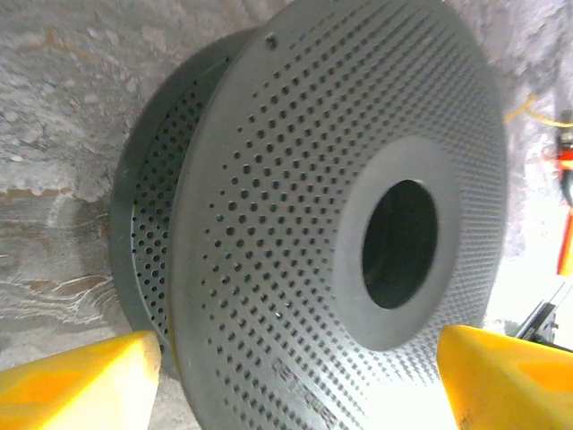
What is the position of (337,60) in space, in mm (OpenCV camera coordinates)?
(14, -47, 106)

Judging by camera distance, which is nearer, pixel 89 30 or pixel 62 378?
pixel 62 378

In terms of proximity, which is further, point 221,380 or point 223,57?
point 223,57

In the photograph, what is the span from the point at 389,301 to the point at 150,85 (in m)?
0.133

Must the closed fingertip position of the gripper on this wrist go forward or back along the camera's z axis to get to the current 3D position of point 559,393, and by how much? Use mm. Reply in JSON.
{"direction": "back", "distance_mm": 33}

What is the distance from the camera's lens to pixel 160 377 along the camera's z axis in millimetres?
156

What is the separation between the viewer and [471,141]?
0.164 meters

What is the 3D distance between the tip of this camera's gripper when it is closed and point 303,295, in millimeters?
21

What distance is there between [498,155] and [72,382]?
0.204 m

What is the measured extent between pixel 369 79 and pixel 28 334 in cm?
14.8

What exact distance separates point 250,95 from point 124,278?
0.093m

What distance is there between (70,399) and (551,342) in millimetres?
588

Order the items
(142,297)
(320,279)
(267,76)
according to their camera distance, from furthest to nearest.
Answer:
(142,297) > (320,279) > (267,76)

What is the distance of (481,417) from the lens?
74 mm

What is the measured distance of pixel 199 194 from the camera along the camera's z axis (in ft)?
0.278

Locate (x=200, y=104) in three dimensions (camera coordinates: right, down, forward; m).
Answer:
(-0.038, -0.047, 0.148)

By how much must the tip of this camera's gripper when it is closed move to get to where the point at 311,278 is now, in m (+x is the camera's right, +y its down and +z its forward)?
(0.005, -0.015, 0.020)

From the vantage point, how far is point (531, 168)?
401 mm

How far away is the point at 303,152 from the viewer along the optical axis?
0.105 m

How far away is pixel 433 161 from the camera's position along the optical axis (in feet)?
0.485

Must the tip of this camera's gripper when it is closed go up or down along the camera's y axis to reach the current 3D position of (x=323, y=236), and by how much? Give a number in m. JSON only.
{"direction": "up", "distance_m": 0.028}

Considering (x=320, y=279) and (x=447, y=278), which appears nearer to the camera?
(x=320, y=279)

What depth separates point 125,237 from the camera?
137 millimetres

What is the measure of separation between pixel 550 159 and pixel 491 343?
0.464 metres

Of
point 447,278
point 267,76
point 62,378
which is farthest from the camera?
point 447,278

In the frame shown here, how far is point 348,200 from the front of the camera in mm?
119

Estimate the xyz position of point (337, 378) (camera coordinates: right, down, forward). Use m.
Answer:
(0.017, 0.059, 0.127)
